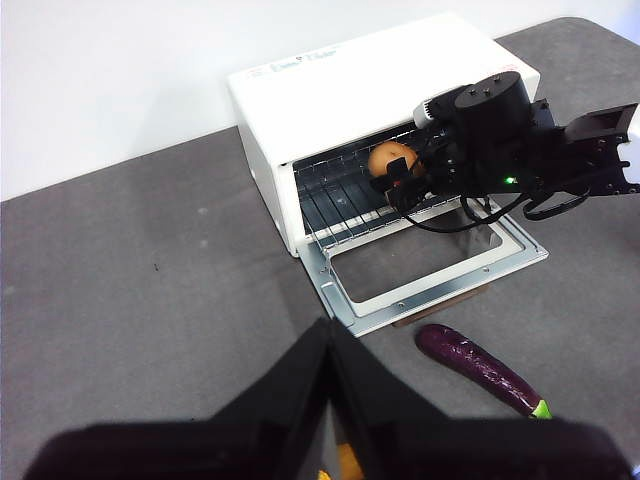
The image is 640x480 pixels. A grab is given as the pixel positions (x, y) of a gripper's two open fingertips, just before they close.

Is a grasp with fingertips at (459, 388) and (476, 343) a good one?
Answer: Yes

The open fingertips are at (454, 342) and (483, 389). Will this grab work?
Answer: No

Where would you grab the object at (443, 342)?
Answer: [[477, 405], [481, 342]]

